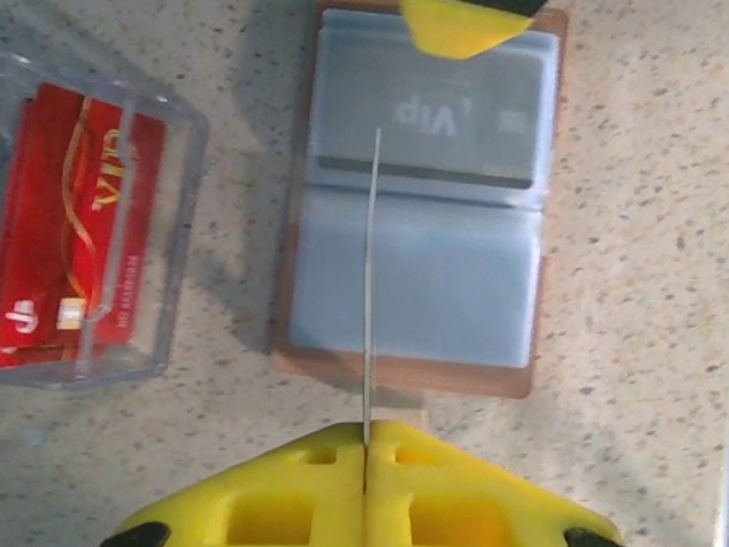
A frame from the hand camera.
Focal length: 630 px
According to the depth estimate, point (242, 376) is 0.25 metres from the camera.
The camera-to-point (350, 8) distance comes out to 0.24 metres.
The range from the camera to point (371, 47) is 0.24 metres.
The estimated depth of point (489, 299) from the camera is 0.25 metres.
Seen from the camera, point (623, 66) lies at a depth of 0.26 metres.
